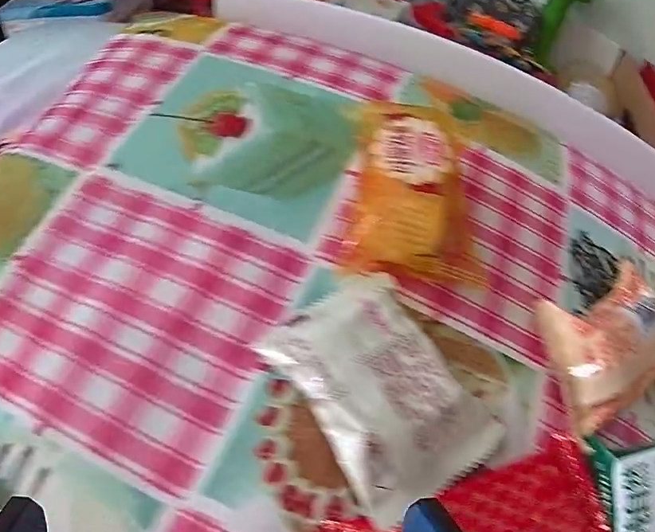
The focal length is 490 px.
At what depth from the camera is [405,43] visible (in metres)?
0.346

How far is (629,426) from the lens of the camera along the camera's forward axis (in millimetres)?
208

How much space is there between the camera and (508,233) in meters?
0.258

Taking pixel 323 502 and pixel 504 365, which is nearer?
pixel 323 502

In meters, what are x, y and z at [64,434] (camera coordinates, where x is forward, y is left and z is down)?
(0.154, 0.096, 0.060)

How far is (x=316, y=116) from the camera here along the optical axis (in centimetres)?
27.8

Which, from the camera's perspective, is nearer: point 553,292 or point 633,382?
point 633,382

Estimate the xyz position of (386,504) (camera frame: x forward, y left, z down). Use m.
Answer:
(0.152, -0.023, 0.079)

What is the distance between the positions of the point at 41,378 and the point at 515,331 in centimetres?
21.2

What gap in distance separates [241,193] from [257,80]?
93mm

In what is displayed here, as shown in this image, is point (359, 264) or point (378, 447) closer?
point (378, 447)

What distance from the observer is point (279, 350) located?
0.579ft

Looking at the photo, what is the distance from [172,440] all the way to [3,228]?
14.3 cm

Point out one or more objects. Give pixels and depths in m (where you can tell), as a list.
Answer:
- white packet [383, 397]: 0.165 m
- green-and-white biscuit pack [654, 485]
- white board [436, 46]: 0.341 m
- orange packet [411, 190]: 0.199 m

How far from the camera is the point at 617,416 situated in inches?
8.24

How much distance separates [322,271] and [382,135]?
6.9 centimetres

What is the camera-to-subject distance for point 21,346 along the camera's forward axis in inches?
6.78

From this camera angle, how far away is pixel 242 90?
282mm
